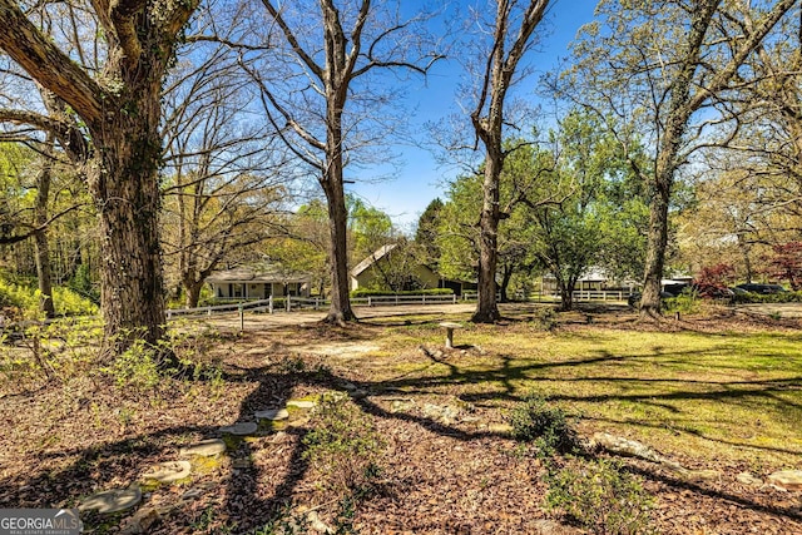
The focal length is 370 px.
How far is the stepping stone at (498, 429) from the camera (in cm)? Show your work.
Edge pixels: (488, 427), (511, 430)
Actual span: about 24.4 cm
Span in pixels = sqrt((511 - 488)^2 + (430 - 427)^2) = 23 px
Distance from the camera = focal length * actual span / span in pixels = 370 * 24.4 / 23 = 392.5 cm
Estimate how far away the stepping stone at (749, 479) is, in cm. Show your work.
Edge pixels: (736, 475), (763, 482)
Actual span: about 22.0 cm
Span in pixels = sqrt((763 - 736)^2 + (482 - 475)^2) = 28 px
Distance from the camera = focal length * actual span / span in pixels = 370 * 22.0 / 28 = 290.7 cm
